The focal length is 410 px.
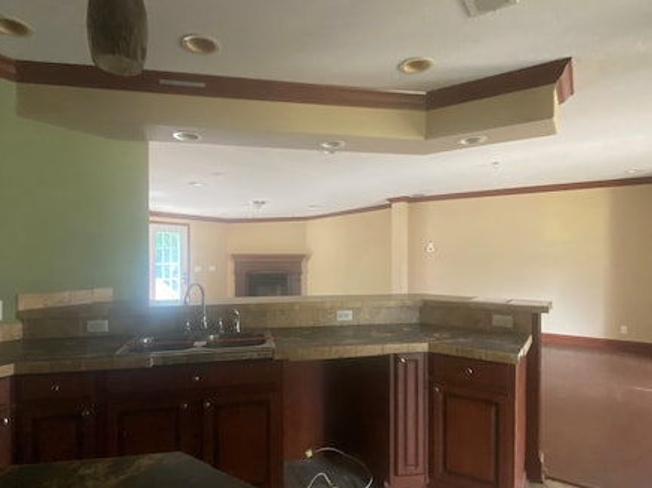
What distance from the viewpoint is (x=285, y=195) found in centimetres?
650

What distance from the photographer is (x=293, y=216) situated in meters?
9.58

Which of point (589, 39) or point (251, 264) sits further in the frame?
point (251, 264)

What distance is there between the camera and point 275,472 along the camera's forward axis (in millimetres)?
2129

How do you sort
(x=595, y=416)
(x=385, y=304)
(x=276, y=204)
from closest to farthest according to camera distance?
(x=385, y=304), (x=595, y=416), (x=276, y=204)

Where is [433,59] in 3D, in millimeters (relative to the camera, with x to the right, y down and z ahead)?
(574, -988, 2242)

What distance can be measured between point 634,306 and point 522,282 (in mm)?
1399

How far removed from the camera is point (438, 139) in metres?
2.75

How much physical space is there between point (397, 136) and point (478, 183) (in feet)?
11.8

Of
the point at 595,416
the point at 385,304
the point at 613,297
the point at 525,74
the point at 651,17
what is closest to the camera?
the point at 651,17

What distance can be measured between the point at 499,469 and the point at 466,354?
0.63 m

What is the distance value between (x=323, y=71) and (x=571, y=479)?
2.89 metres

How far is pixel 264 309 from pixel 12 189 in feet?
5.33

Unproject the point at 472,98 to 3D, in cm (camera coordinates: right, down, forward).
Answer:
(89, -89, 256)

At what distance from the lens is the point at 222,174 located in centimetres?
488

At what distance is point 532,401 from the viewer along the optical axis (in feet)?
8.06

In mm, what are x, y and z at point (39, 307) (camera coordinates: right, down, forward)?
(-1714, 384, 2356)

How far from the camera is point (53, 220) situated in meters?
2.47

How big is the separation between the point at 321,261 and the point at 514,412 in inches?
293

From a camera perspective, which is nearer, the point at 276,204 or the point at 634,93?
the point at 634,93

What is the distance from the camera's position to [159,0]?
67.9 inches

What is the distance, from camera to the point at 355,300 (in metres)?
2.89

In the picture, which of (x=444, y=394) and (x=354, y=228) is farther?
(x=354, y=228)
